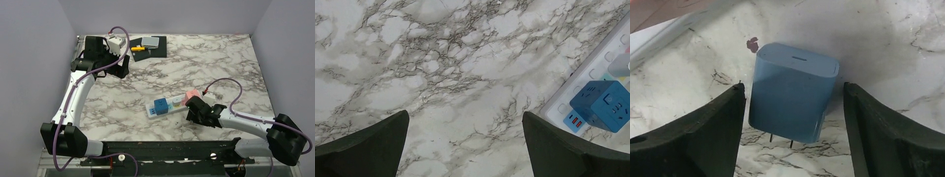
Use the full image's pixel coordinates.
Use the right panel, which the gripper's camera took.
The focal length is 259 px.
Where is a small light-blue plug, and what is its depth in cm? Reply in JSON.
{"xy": [793, 92], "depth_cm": 12.9}
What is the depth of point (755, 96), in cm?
13.3
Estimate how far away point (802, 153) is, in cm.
17.5
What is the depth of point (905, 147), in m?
0.062
